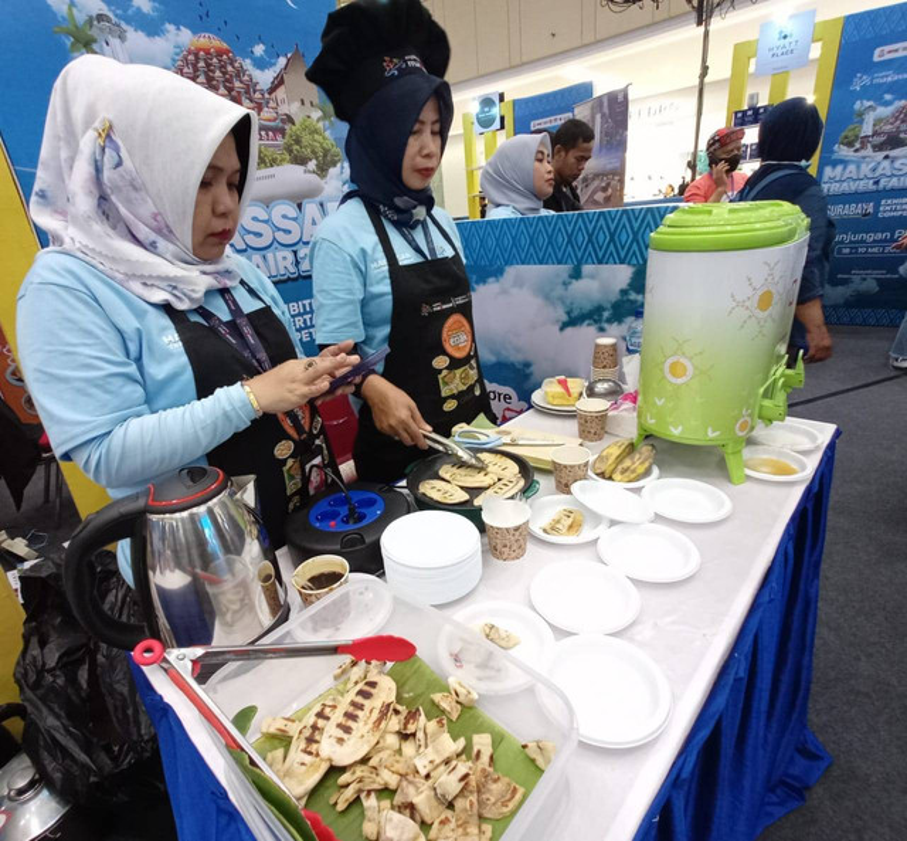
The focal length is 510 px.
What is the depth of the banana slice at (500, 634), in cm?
71.0
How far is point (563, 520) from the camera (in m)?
1.01
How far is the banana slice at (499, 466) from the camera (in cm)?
107.1
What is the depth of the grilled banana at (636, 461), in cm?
114.2
